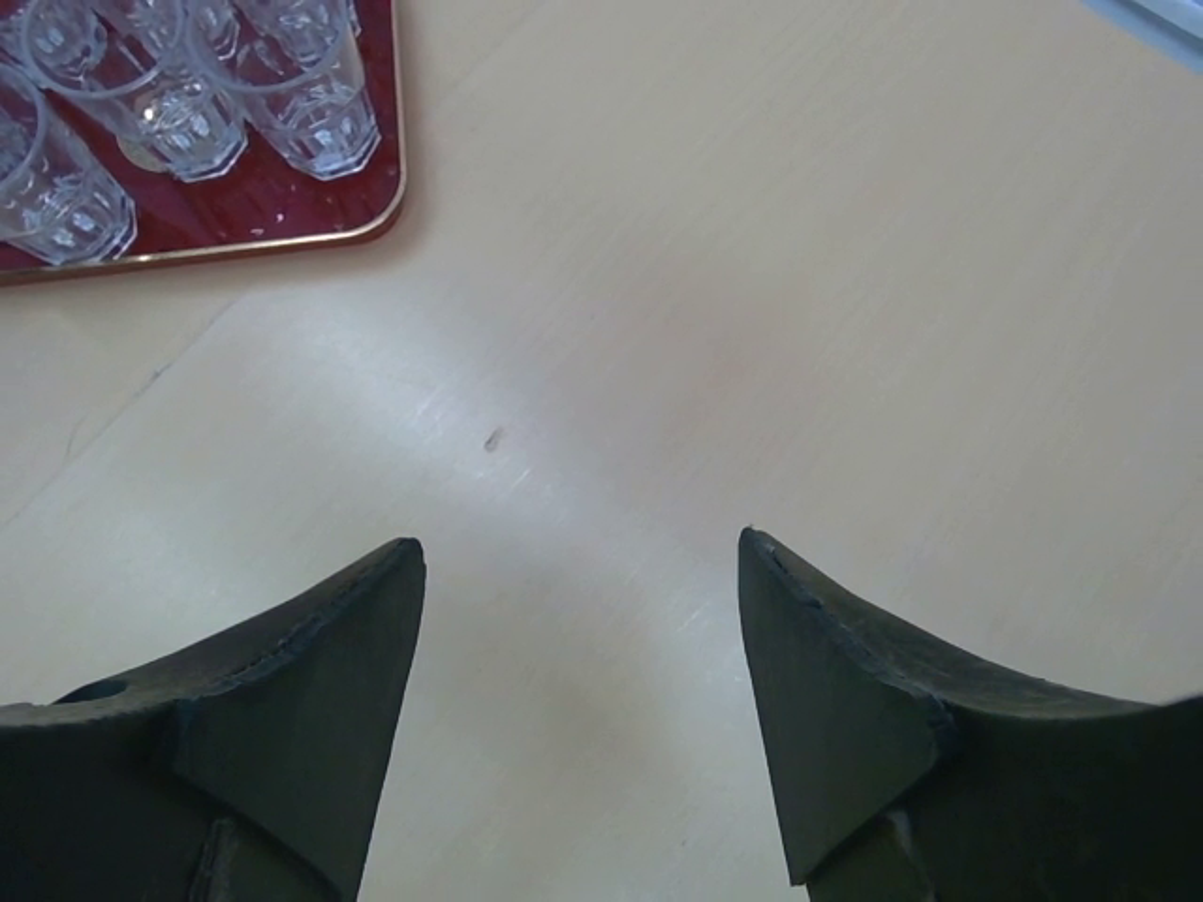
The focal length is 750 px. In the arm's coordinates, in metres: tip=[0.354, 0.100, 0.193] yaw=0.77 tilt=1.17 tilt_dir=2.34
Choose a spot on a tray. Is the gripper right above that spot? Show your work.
Tray: at (265, 207)
Going straight down, the gripper lands at: (593, 619)
Error right in the image ~ -0.152 m
Error up in the image ~ 0.188 m
Image right, in the arm's axes = (cos(yaw), sin(yaw)) = (cos(0.77), sin(0.77)) = (0.718, 0.696)
Image up, in the arm's axes = (-sin(yaw), cos(yaw)) = (-0.696, 0.718)
Move = error right * image right + error up * image up = -0.152 * (0.718, 0.696) + 0.188 * (-0.696, 0.718) = (-0.240, 0.029) m
Target = tip + move = (0.354, 0.100) + (-0.240, 0.029) = (0.114, 0.129) m
Length of the move = sqrt((-0.240)**2 + 0.029**2) = 0.242 m
Lined up (within 0.02 m)? 0.242 >= 0.02, so no
